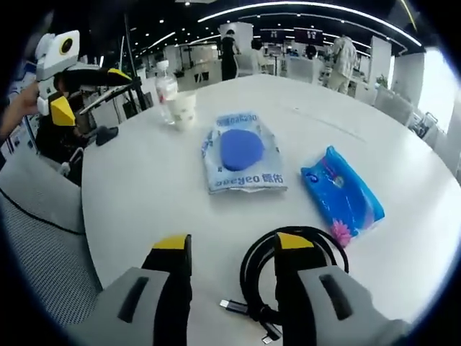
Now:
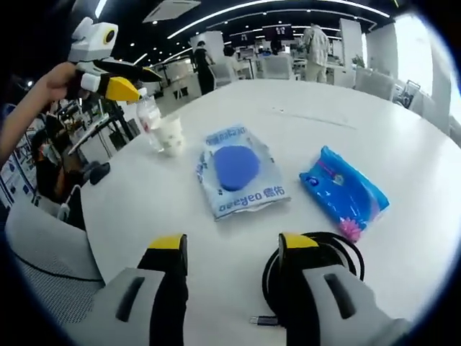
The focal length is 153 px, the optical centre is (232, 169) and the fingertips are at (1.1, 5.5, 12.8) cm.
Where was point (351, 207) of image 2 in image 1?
[346, 212]
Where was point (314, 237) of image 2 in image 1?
[301, 231]
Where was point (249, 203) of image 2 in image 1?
[245, 184]
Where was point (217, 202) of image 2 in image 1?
[215, 177]
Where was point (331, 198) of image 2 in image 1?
[328, 198]
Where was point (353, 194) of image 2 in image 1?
[350, 199]
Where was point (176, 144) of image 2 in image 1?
[187, 119]
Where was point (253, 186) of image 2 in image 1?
[254, 169]
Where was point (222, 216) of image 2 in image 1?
[217, 190]
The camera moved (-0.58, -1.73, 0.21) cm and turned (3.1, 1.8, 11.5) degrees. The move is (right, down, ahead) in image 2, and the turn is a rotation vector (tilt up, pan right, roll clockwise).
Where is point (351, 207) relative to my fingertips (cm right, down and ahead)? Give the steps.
Same point in image 1: (346, 212)
Lens distortion: too large to triangulate
Estimated depth ~ 14.5 cm
Right of the camera ~ 14.9 cm
Down from the camera ~ 4.8 cm
Offset = (right, down, depth) - fingertips = (14.9, 4.8, 14.5) - (1.1, 5.5, 12.8) = (13.8, -0.7, 1.7) cm
If I closed now, would that point be between the fingertips? no
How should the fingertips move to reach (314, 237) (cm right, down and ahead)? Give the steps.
Same point in image 1: (301, 231)
Lens distortion: too large to triangulate
Estimated depth ~ 14.3 cm
Right of the camera ~ 9.3 cm
Down from the camera ~ 7.7 cm
Offset = (right, down, depth) - fingertips = (9.3, 7.7, 14.3) - (1.1, 5.5, 12.8) = (8.2, 2.2, 1.5) cm
If I closed now, would that point be between the fingertips? no
